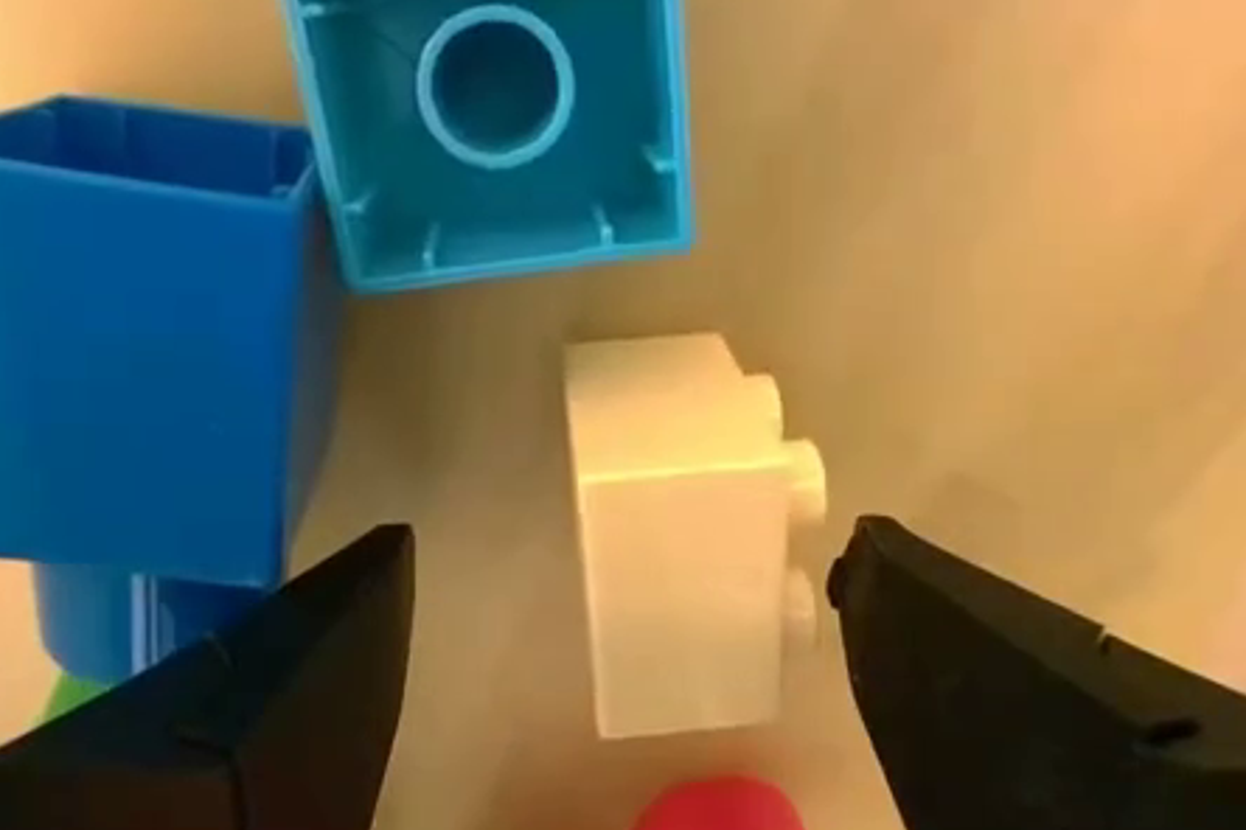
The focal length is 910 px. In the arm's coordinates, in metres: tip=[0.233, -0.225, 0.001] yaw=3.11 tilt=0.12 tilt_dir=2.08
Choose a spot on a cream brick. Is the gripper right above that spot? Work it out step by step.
Cream brick: pixel (680, 536)
Going straight down, the gripper lands at: (625, 557)
Gap right in the picture ≈ 0.003 m
Gap up in the picture ≈ 0.015 m
Picture right, in the arm's axes = (cos(yaw), sin(yaw)) = (cos(3.11), sin(3.11)) = (-1.000, 0.032)
Picture up, in the arm's axes = (-sin(yaw), cos(yaw)) = (-0.032, -1.000)
Move = gap right × picture right + gap up × picture up = 0.003 × (-1.000, 0.032) + 0.015 × (-0.032, -1.000) = (-0.003, -0.015) m
Target = tip + move = (0.233, -0.225) + (-0.003, -0.015) = (0.230, -0.240) m
Distance to move = √((-0.003)² + (-0.015)²) = 0.015 m
Lined up (within 0.02 m)? 0.015 < 0.02, so yes
